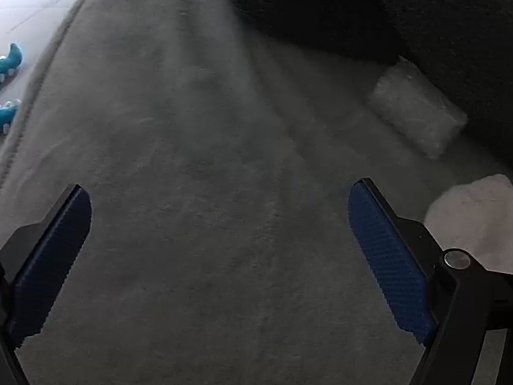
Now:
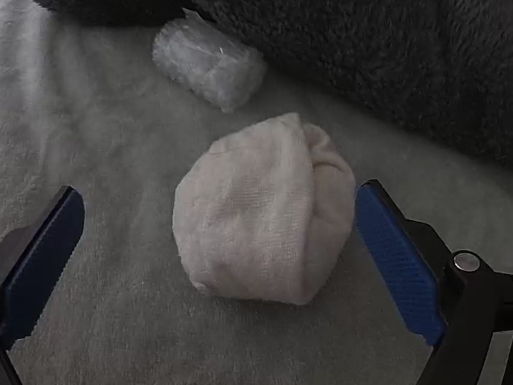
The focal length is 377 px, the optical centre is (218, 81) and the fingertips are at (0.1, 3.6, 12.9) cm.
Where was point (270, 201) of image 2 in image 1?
[509, 243]
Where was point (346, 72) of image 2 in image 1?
out of view
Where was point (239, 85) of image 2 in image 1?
[447, 139]
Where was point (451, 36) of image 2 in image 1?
out of view
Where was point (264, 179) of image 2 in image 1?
[502, 226]
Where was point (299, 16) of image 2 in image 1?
[510, 97]
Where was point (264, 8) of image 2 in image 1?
[487, 84]
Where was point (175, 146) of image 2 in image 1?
[397, 185]
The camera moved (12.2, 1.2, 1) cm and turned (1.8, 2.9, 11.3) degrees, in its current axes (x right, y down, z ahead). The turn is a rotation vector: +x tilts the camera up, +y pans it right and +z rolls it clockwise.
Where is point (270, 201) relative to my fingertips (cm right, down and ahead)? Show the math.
In image 1: (509, 243)
Lens distortion: too large to triangulate
Depth by eye ~ 11.4 cm
Right of the camera ~ 1.6 cm
Down from the camera ~ 3.8 cm
Offset = (right, down, depth) - fingertips = (1.6, 3.8, 11.4) - (0.1, 3.6, 12.9) = (1.5, 0.2, -1.5) cm
Between the fingers? yes
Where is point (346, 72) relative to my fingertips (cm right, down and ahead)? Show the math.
In image 1: out of view, so can't triangulate
Depth by eye ~ 17.0 cm
Right of the camera ~ 6.0 cm
Down from the camera ~ -0.4 cm
Offset = (right, down, depth) - fingertips = (6.0, -0.4, 17.0) - (0.1, 3.6, 12.9) = (5.9, -4.0, 4.1) cm
Between the fingers? no
